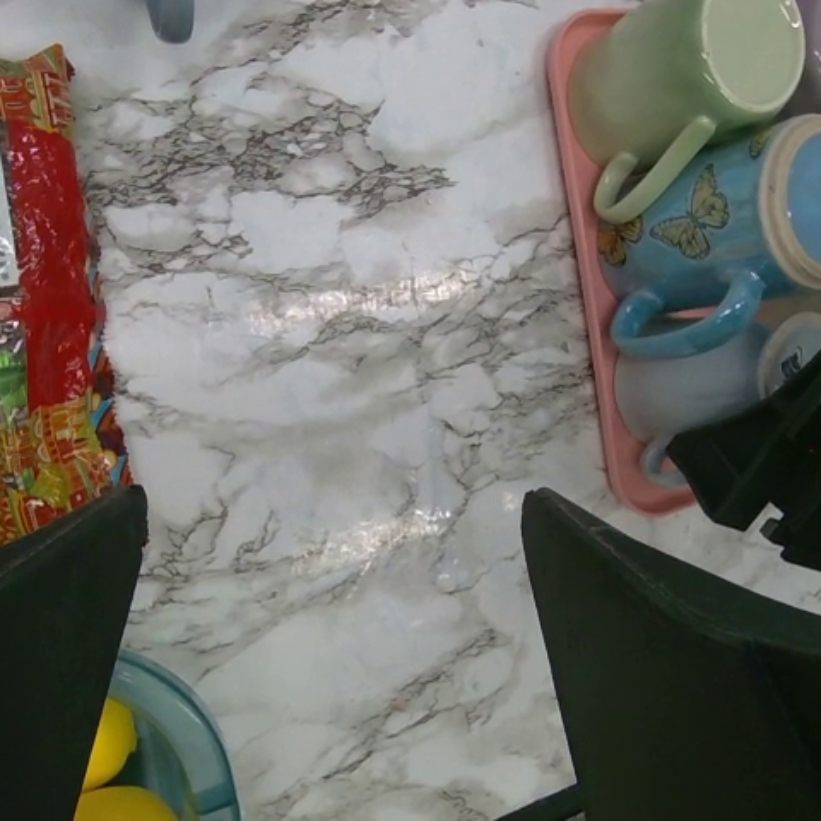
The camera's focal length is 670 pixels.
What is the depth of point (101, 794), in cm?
26.3
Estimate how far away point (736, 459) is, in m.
0.331
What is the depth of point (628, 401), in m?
0.400
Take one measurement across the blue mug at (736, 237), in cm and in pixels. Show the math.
Actual size ~ 8.1 cm
Opposite edges: (697, 158), (767, 298)
Size in pixels = sqrt((767 - 697)**2 + (298 - 158)**2) = 157 px
